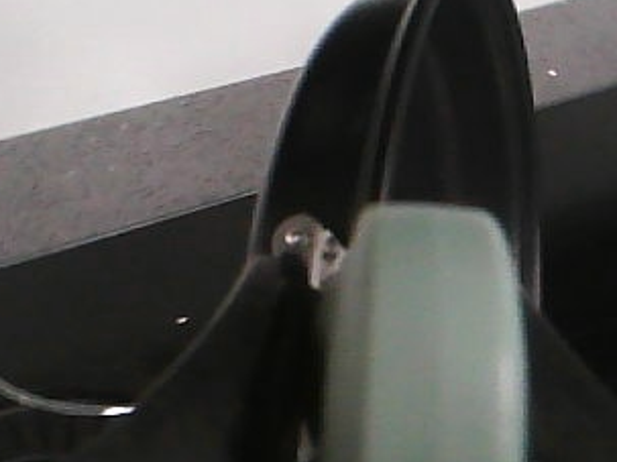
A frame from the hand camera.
- For pixel (312, 196) and pixel (534, 241), whose distance to the camera is larger?
- Pixel (534, 241), by depth.
- For pixel (72, 308) and pixel (64, 94), whose distance to the camera is larger?
- Pixel (64, 94), by depth.
- For pixel (153, 33) and pixel (497, 416), whose distance to the camera is larger?
- Pixel (153, 33), by depth.
